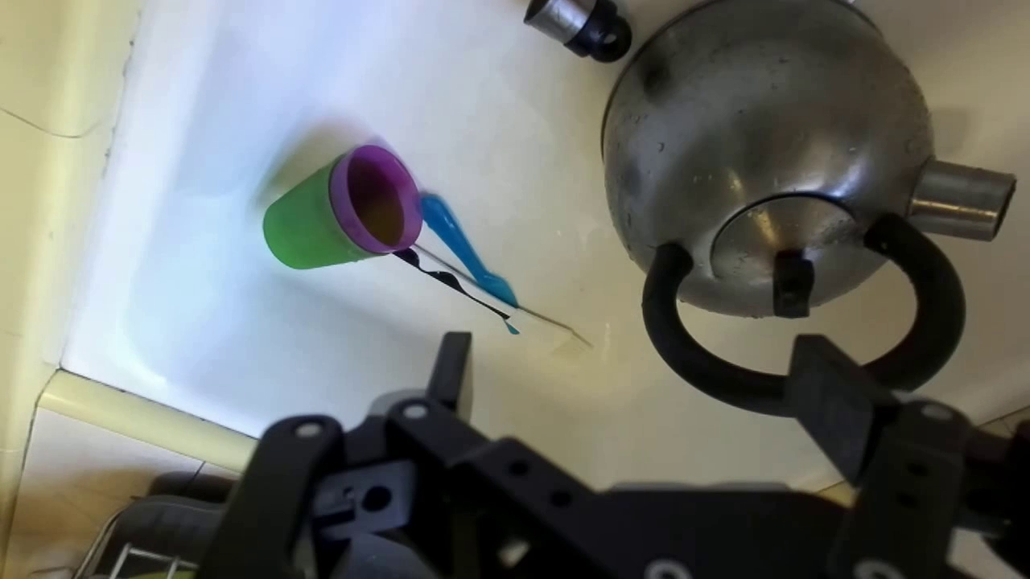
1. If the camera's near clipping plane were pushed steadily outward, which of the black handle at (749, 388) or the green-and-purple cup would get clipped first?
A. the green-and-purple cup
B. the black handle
B.
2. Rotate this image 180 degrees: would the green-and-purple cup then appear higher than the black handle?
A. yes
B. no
B.
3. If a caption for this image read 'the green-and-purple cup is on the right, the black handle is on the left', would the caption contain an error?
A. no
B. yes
B.
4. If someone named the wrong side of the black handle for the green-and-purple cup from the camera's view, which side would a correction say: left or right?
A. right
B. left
B.
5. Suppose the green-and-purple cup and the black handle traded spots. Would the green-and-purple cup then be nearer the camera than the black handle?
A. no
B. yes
B.
